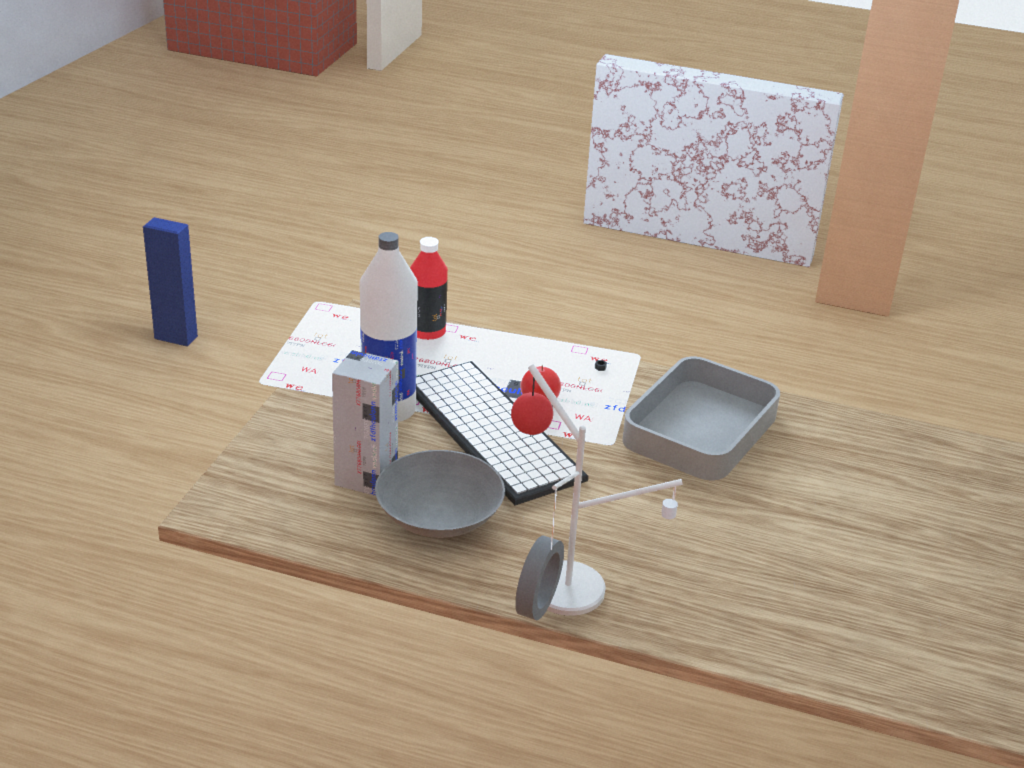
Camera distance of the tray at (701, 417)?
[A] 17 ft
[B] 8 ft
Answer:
[B]
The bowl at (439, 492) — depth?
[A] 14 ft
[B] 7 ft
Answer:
[B]
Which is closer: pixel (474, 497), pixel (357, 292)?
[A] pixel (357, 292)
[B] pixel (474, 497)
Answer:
[B]
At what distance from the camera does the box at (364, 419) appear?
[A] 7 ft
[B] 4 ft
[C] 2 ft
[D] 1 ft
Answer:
[A]
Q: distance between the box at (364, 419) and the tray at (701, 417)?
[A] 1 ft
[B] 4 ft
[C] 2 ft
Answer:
[C]
